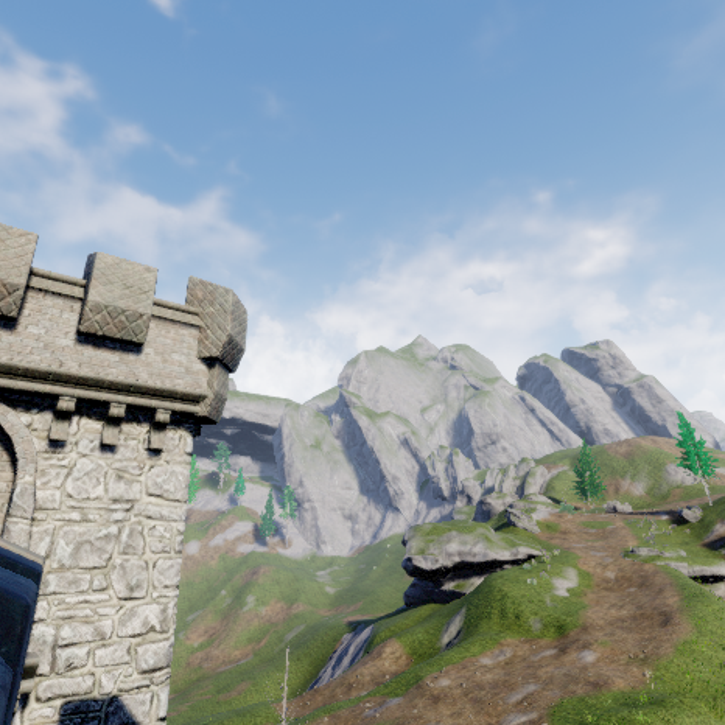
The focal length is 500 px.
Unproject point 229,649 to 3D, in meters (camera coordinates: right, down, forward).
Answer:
(-19.01, 39.57, 72.91)

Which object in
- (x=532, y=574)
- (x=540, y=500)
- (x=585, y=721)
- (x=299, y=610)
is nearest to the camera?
(x=585, y=721)

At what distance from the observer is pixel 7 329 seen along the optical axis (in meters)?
9.18

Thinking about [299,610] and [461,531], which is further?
[299,610]

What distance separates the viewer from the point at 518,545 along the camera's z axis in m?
53.9

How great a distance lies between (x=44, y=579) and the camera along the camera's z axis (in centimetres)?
920

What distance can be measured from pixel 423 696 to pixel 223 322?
28.7 meters

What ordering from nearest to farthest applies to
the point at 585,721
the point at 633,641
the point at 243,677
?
the point at 585,721, the point at 633,641, the point at 243,677

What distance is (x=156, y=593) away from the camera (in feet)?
34.3

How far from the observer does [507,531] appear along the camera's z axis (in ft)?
204

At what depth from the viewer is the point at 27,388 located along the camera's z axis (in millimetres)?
9279

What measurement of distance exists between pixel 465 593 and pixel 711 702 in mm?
26962

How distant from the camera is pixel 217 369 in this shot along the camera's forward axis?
11.9 meters

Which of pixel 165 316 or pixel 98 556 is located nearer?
pixel 98 556

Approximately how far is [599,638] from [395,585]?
4975 cm

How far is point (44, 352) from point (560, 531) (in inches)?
2453

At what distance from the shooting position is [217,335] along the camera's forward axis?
1186 cm

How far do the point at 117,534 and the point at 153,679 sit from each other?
2785 mm

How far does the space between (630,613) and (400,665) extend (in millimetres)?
17171

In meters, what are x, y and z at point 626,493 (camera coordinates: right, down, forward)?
(38.09, 18.61, 79.20)

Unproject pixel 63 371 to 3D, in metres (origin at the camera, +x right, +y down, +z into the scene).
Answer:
(-6.08, 0.15, 9.65)

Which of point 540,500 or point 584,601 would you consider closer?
point 584,601

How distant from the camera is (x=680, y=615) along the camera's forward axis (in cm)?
3524
